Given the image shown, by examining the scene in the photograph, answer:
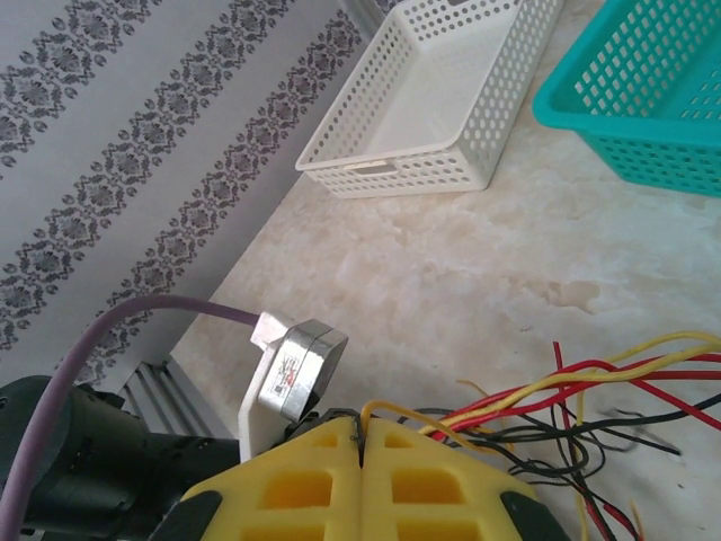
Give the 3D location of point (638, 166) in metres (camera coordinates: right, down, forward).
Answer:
(0.207, -0.081, 0.327)

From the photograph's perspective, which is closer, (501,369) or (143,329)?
(501,369)

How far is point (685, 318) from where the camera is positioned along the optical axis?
0.290 metres

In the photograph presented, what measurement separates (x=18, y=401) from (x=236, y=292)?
47.9 centimetres

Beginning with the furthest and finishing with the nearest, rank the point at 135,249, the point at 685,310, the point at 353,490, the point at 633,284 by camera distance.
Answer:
the point at 135,249 > the point at 633,284 > the point at 685,310 > the point at 353,490

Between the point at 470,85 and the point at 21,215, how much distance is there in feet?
2.038

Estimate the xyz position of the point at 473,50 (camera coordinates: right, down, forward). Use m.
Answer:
(0.160, -0.319, 0.624)

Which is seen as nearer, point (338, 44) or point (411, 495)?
point (411, 495)

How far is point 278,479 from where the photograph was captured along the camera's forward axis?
71mm

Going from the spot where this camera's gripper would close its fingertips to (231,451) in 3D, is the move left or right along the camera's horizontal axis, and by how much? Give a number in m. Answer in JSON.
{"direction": "left", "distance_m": 0.072}

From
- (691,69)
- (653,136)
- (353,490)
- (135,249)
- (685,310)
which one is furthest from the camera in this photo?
(135,249)

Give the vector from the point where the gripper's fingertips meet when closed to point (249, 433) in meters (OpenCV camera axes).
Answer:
(-0.054, 0.040, 0.117)

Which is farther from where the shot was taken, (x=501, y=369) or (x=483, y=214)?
(x=483, y=214)

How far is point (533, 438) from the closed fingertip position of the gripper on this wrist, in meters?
0.242

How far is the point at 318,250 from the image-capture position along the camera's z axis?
593 mm

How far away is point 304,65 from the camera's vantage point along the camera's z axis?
779 millimetres

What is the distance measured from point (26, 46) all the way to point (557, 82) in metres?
0.622

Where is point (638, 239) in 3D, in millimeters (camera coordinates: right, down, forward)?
(213, -28, 338)

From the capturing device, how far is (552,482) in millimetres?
283

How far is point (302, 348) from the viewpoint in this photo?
21.1 cm

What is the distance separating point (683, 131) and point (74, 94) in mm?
681

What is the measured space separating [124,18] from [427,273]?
1.798ft

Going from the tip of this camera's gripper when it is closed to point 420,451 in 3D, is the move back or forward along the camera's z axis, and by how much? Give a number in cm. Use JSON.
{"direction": "back", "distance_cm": 1.8}

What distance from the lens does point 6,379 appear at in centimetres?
61.6

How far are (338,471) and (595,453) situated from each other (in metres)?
0.272

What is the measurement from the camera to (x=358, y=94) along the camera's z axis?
648mm

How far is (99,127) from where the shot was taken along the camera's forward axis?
0.615 metres
